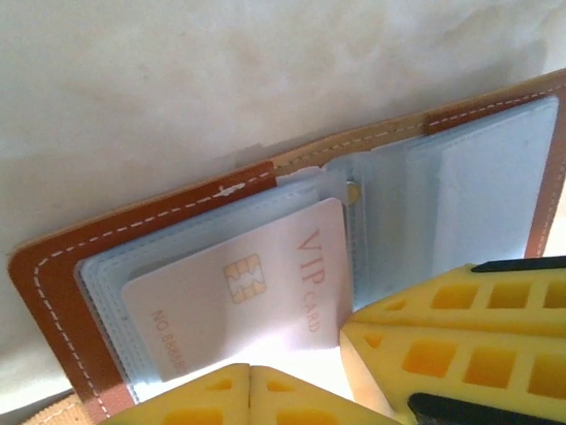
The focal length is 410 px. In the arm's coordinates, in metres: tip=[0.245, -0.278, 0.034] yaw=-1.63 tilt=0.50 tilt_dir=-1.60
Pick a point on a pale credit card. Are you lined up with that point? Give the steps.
Pale credit card: at (272, 285)
Going straight down, the gripper lands at: (231, 359)
Offset right in the image ≈ 0.012 m
Offset up in the image ≈ 0.019 m
Image right, in the arm's axes = (cos(yaw), sin(yaw)) = (cos(-1.63), sin(-1.63)) = (-0.059, -0.998)
Image up, in the arm's axes = (-sin(yaw), cos(yaw)) = (0.998, -0.059)
Move = offset right · image right + offset up · image up = 0.012 · (-0.059, -0.998) + 0.019 · (0.998, -0.059) = (0.018, -0.013) m
New position = tip + move = (0.245, -0.278) + (0.018, -0.013) = (0.263, -0.291) m
Distance to move = √(0.018² + (-0.013)²) = 0.022 m
Lined up (within 0.02 m)? 0.022 ≥ 0.02, so no
